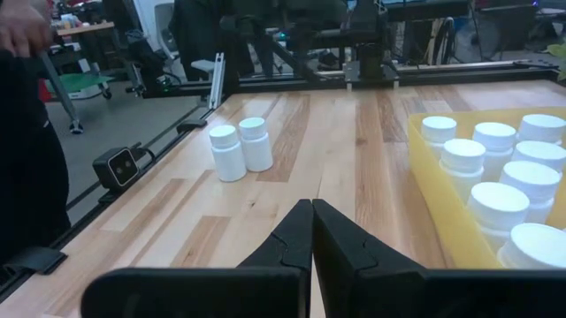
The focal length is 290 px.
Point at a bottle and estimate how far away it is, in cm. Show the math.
Location: (256, 145)
Opposite edges: (252, 117), (260, 170)
Apparent size = sqrt((260 - 252)^2 + (170 - 117)^2) = 54 px
Real size ≈ 7.6 cm
Distance from the camera = focal length * real size / apparent size = 290 * 7.6 / 54 = 40.8 cm
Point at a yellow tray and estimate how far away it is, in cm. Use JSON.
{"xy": [464, 242], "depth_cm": 21.8}
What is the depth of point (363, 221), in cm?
30.6
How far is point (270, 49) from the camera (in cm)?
44.5
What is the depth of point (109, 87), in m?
4.133
